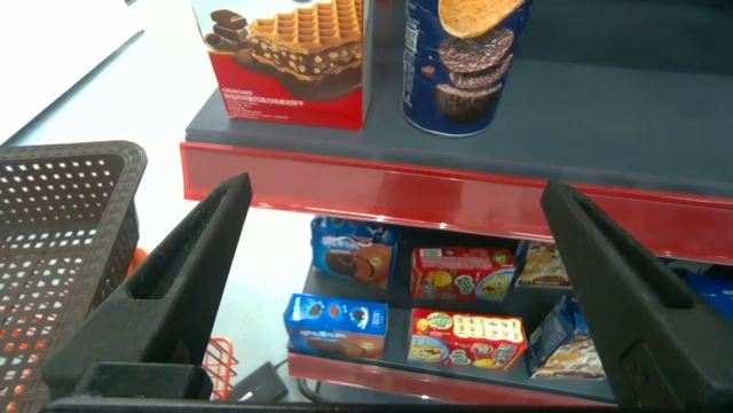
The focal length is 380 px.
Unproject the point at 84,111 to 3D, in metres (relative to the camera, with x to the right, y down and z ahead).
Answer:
(-1.254, -0.437, 1.632)

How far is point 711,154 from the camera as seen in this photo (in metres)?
0.241

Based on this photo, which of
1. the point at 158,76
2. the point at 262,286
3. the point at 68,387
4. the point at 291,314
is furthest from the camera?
the point at 158,76

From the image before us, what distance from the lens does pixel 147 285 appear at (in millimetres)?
82

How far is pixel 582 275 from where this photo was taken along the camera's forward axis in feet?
0.339

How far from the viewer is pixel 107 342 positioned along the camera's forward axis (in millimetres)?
68

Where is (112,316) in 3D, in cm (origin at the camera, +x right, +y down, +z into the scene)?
(-5.0, 2.1, 7.3)

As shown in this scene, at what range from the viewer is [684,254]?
235 millimetres

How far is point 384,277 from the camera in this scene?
582mm

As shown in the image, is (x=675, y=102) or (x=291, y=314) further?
(x=291, y=314)

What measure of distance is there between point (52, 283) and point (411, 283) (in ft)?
1.403

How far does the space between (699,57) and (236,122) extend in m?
0.390

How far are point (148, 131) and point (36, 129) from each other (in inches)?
19.11

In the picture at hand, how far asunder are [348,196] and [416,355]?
0.338 m

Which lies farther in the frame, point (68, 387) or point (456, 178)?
point (456, 178)

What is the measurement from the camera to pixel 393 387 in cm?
53.4

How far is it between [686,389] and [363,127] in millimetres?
211

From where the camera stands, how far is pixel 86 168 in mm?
314

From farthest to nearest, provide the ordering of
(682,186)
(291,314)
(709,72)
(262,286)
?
(262,286), (291,314), (709,72), (682,186)

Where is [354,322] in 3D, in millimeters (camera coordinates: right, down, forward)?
(-17, 142, 475)

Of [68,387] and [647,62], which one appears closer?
[68,387]

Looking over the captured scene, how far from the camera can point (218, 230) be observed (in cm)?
10.0

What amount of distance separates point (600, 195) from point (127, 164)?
34.4 cm
